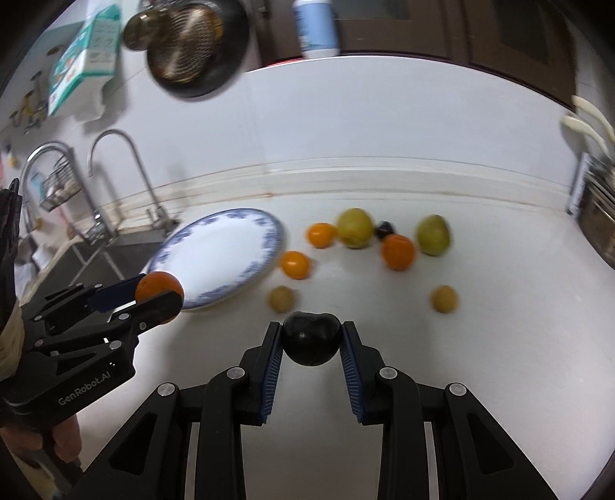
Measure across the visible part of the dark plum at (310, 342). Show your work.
Physical span ≈ 2.6 cm
Edge pixels: (309, 366), (313, 313)
Span in pixels = √((313 − 309)² + (366 − 313)²) = 53 px
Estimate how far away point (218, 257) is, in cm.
31.6
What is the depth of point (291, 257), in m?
0.259
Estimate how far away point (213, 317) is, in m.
0.242
